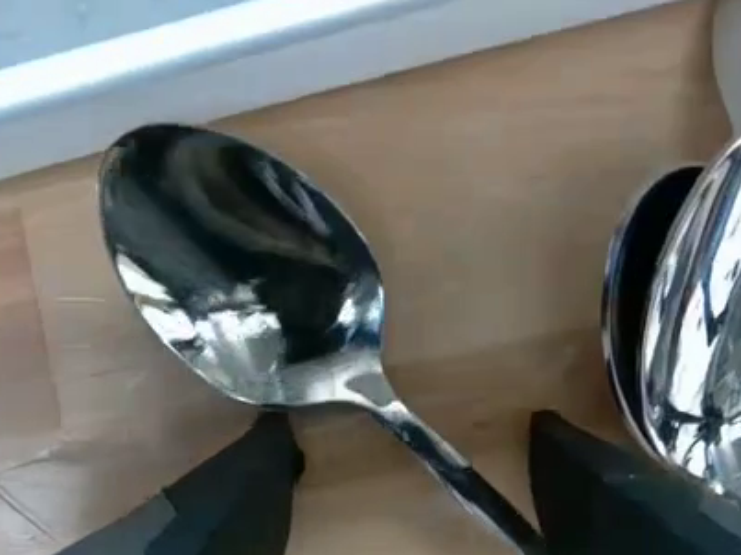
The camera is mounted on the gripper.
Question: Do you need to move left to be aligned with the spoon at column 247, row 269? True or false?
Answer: True.

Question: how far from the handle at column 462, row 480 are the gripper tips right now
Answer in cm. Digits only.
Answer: 1.6

